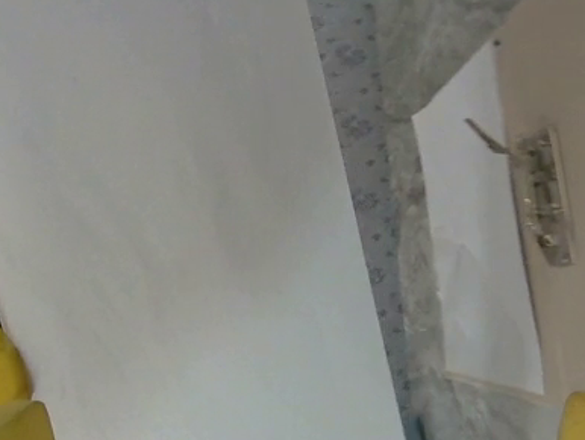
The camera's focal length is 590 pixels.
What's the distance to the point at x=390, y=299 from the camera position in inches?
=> 35.8 in
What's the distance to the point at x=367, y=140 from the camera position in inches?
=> 36.5 in
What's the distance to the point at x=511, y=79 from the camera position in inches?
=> 18.8 in
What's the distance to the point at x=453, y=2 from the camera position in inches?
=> 23.0 in
